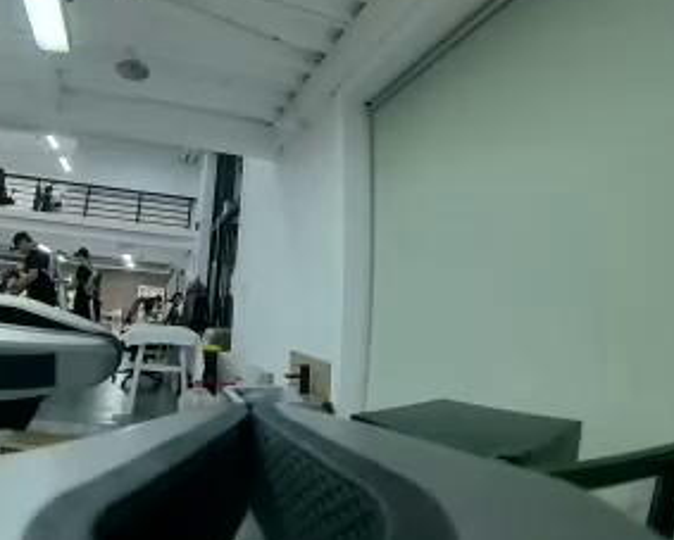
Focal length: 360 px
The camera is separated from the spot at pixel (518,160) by 4 feet.
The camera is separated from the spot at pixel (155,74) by 7 feet.
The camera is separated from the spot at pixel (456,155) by 5 feet.
